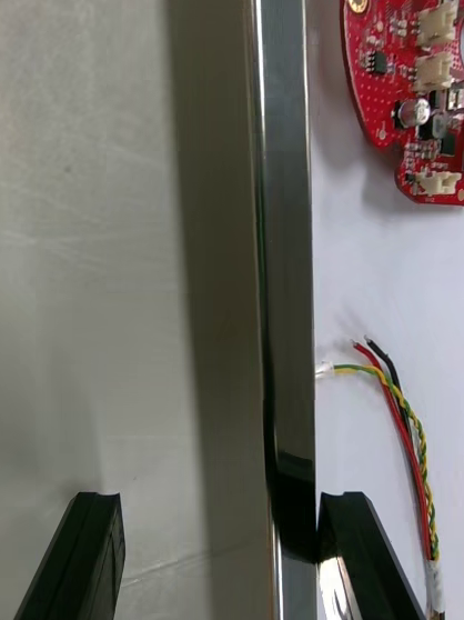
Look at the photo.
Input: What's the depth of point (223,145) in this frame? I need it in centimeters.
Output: 11.1 centimeters or so.
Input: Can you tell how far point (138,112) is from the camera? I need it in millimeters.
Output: Roughly 100 millimeters from the viewpoint.
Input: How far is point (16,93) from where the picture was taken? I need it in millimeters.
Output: Its depth is about 89 millimeters.
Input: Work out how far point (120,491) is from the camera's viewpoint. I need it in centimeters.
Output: It's roughly 11.9 centimeters from the lens.
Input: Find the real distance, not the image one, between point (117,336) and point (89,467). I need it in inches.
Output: roughly 1.4 inches
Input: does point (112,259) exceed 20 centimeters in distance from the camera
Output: no
